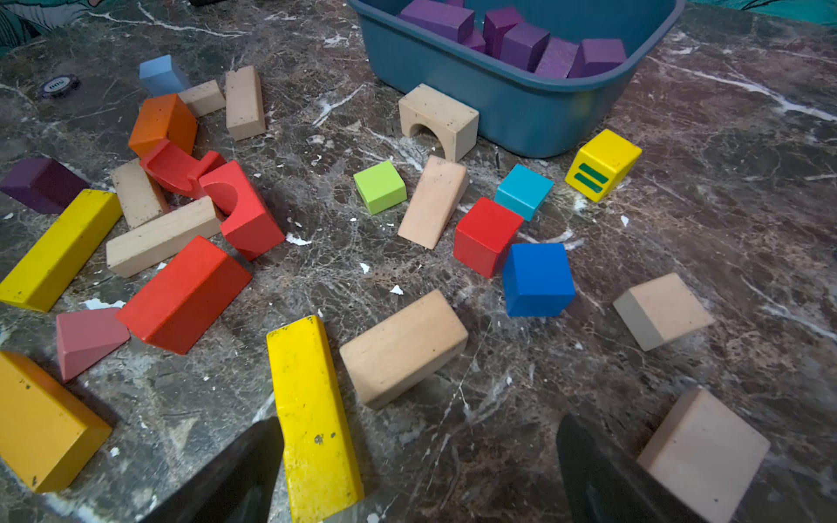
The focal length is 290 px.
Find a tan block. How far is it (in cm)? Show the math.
Pixel: (411, 344)
Edges: (352, 382), (457, 317)
Span in the image = sqrt((457 - 352)^2 + (382 - 317)^2) = 123 px
Real span ≈ 5.9 cm
Depth = focal length * real span / span in the image = 290 * 5.9 / 123 = 13.9 cm
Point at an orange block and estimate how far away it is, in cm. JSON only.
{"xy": [164, 120], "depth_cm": 24.5}
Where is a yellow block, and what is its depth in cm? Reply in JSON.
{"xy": [321, 465], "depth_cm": 13.6}
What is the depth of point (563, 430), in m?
0.091
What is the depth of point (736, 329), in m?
0.166
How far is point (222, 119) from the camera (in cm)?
29.0
